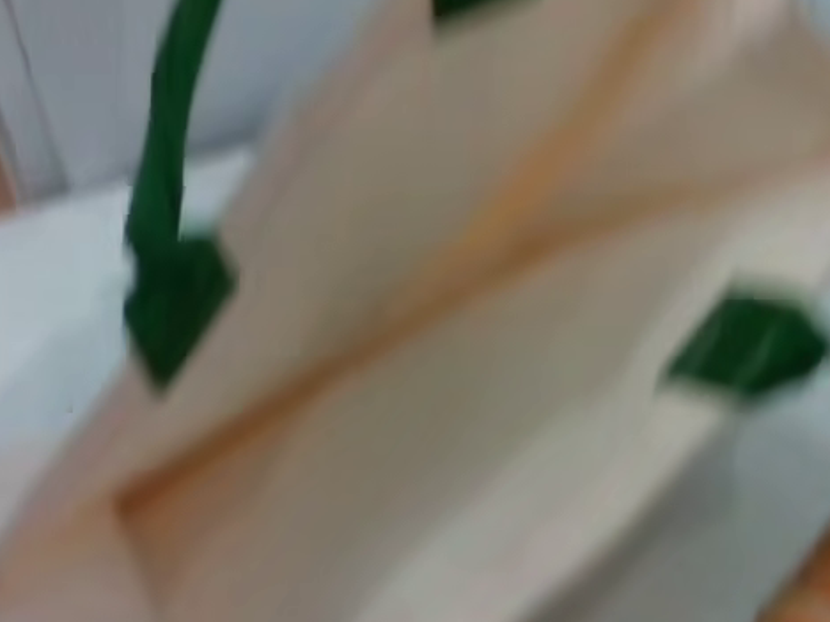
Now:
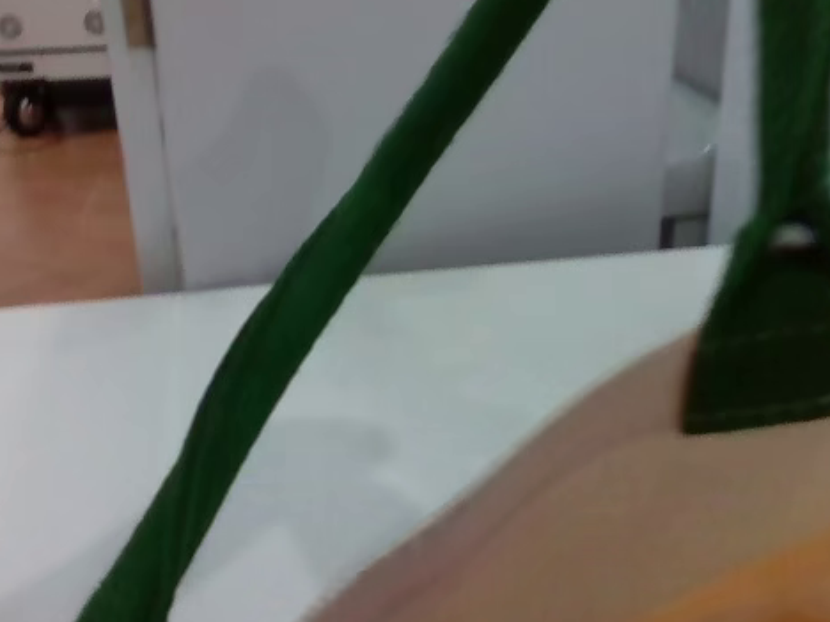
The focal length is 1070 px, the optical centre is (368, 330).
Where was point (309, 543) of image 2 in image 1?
hidden
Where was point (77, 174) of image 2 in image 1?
out of view
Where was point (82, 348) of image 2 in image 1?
out of view
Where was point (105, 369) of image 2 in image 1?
[20, 267]
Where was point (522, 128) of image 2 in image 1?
[343, 1]
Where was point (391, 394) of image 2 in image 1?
hidden
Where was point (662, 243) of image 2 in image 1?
hidden
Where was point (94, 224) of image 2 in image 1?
out of view
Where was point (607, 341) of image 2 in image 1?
hidden
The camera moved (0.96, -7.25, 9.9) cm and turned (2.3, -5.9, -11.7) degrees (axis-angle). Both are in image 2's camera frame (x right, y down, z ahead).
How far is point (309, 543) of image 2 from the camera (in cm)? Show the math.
Match in image 1: hidden, so can't triangulate
Depth by eye ~ 47.3 cm
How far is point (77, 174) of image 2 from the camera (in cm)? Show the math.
Match in image 1: out of view, so can't triangulate
Depth by eye ~ 279.7 cm
